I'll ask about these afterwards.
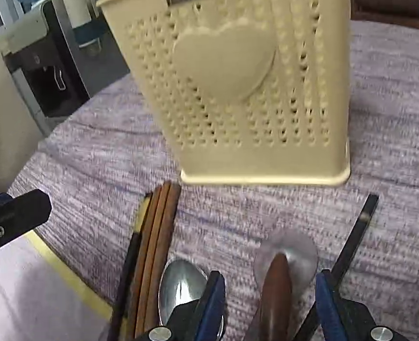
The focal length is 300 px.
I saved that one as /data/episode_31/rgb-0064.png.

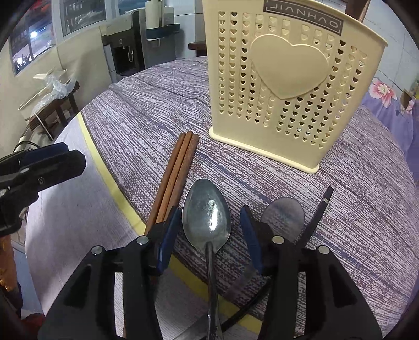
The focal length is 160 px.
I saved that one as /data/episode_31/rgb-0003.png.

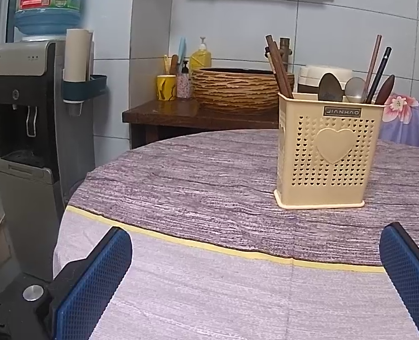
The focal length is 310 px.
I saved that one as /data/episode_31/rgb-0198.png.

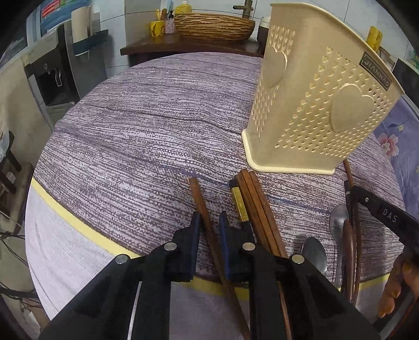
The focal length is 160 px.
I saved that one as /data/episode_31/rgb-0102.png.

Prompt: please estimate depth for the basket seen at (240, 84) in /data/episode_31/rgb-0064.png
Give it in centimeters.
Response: roughly 16.3 cm

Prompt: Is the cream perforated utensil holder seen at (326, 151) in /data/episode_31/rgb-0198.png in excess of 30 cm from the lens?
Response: yes

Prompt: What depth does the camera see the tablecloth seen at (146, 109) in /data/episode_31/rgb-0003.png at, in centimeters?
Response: roughly 22.4 cm

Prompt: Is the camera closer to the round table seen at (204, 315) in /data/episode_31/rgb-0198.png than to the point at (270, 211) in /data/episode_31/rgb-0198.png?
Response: yes

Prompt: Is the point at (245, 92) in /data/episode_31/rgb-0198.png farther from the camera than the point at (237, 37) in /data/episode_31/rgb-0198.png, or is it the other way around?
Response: the point at (237, 37) in /data/episode_31/rgb-0198.png

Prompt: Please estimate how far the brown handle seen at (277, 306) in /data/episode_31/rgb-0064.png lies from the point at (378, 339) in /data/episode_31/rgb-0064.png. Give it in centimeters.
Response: roughly 7.1 cm

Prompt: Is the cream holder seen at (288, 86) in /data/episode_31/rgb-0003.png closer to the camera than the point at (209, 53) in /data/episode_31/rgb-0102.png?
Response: yes

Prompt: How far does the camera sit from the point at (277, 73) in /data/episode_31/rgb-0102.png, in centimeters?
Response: roughly 9.0 cm

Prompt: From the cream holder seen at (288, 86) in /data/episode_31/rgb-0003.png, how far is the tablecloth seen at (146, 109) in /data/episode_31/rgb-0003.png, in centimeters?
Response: roughly 20.2 cm

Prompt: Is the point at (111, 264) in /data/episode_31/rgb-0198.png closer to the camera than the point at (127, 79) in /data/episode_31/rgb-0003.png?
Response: yes

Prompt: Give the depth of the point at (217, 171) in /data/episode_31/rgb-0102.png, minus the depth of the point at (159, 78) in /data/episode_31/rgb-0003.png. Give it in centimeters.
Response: -14.7 cm

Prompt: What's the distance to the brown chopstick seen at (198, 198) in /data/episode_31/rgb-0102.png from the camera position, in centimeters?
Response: roughly 13.4 cm

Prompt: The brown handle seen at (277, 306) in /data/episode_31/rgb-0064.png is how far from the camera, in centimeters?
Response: roughly 12.6 cm

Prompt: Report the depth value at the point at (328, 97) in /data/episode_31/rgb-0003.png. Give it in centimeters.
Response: roughly 8.7 cm

